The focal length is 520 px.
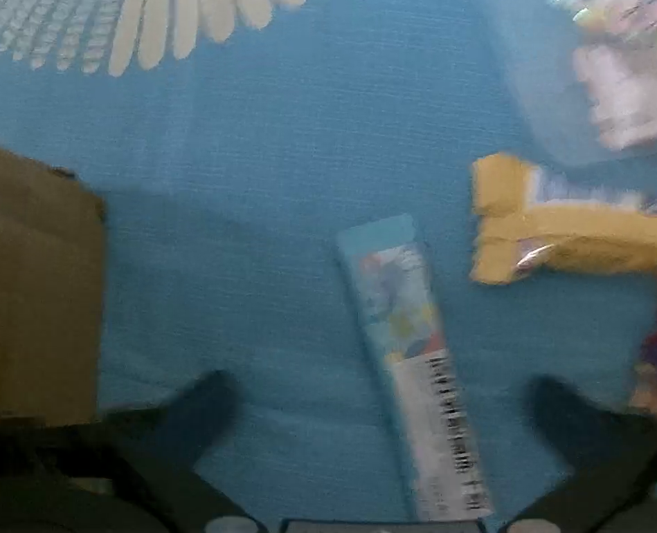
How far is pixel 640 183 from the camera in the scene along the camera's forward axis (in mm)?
145

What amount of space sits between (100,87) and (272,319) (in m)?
0.110

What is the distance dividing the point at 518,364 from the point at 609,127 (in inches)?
3.29

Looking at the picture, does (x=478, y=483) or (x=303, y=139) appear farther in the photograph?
(x=303, y=139)

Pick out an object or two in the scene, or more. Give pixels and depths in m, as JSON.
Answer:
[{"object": "light blue stick pack", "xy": [411, 348], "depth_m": 0.149}, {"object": "yellow bar", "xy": [643, 251], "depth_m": 0.134}]

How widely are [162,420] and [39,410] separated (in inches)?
2.04

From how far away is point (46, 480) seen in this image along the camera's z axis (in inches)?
2.66

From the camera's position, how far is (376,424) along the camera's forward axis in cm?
14.8

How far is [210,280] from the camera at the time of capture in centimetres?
16.0

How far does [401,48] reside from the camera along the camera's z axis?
6.39 inches

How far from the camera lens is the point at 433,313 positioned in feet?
0.490

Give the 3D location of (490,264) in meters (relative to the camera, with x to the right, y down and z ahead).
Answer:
(0.047, -0.001, 0.147)

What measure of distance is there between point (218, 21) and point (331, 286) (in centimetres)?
10.6

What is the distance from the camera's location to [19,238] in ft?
0.387

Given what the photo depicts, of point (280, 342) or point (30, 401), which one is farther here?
point (280, 342)

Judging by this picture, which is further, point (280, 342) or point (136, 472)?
point (280, 342)

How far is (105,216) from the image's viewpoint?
0.167 metres

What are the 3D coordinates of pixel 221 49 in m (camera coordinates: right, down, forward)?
(-0.040, -0.077, 0.171)
